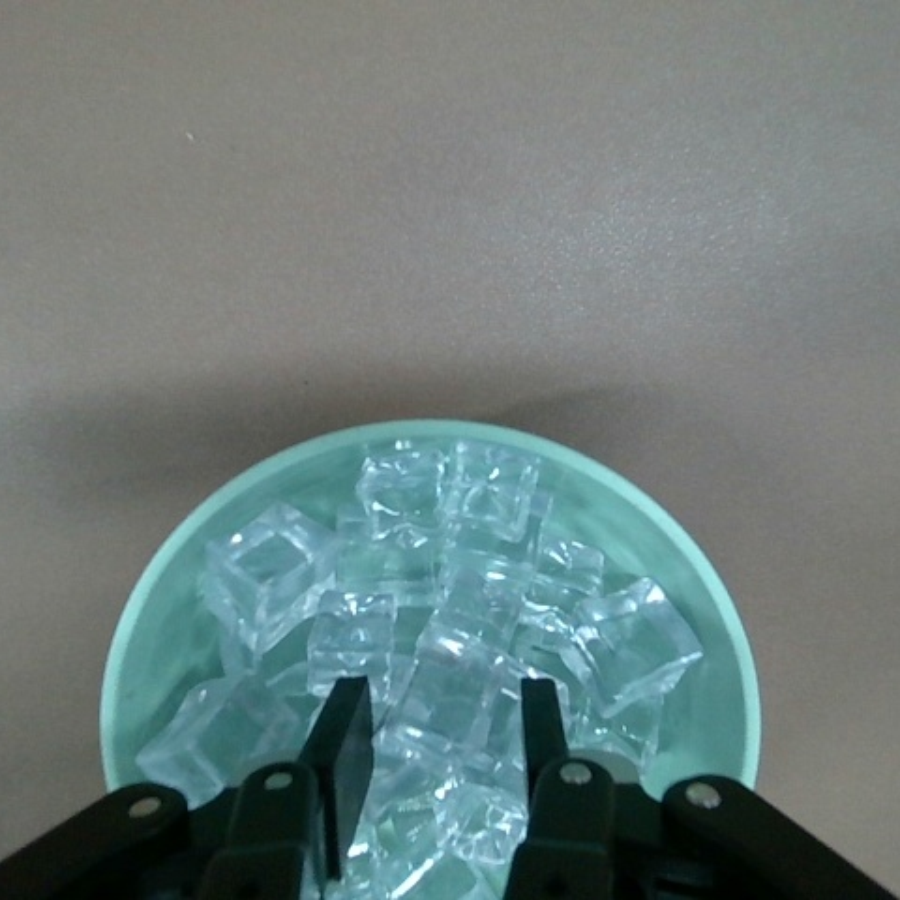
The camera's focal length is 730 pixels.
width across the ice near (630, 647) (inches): 1.1
